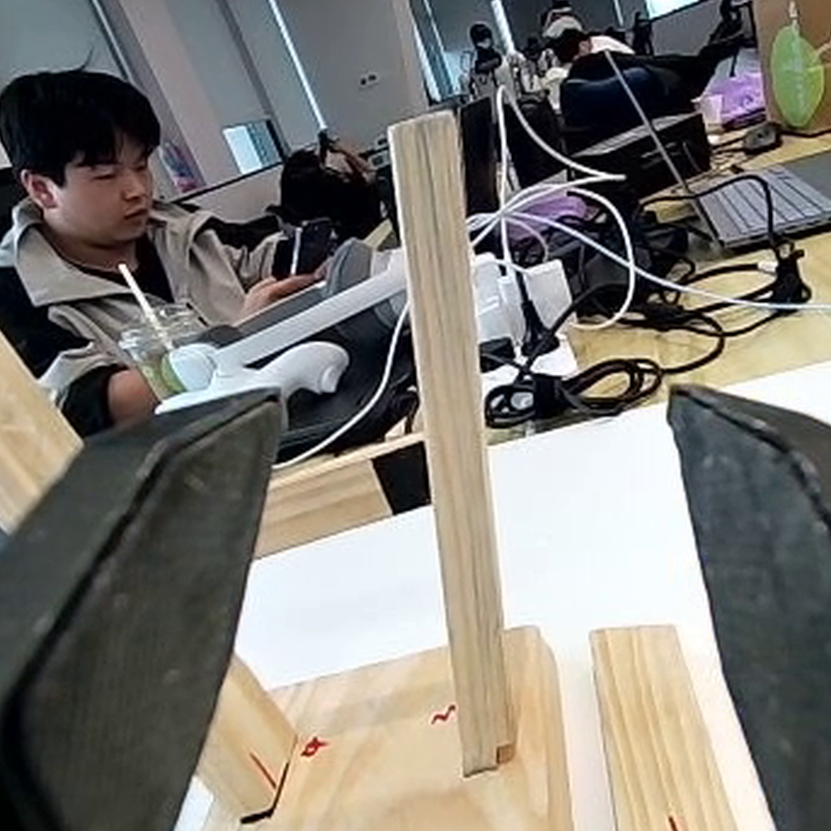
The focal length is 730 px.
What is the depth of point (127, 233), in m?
1.211
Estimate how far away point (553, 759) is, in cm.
25.5
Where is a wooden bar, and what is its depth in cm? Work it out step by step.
Location: (451, 413)
Endpoints: (422, 117), (487, 770)
Size in pixels = √((487 − 422)² + (770 − 117)²) = 656 px
True size ≈ 21.5 cm
Distance = focal length × true size / size in pixels = 730 × 21.5 / 656 = 23.9 cm
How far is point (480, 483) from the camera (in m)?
0.228
